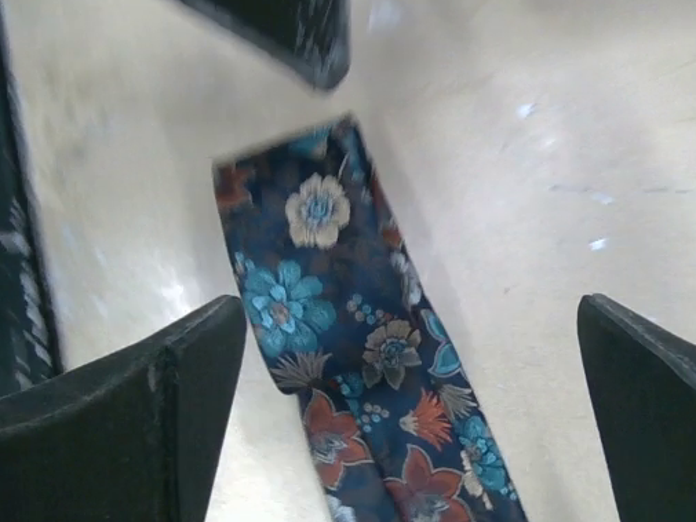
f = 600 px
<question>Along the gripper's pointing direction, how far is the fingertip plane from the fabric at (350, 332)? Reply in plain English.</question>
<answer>The gripper's remaining advance to be level with the fabric at (350, 332) is 1.7 centimetres.</answer>
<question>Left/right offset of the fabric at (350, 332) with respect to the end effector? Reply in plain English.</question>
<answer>The left/right displacement of the fabric at (350, 332) relative to the tool tip is 2.0 centimetres to the left.</answer>
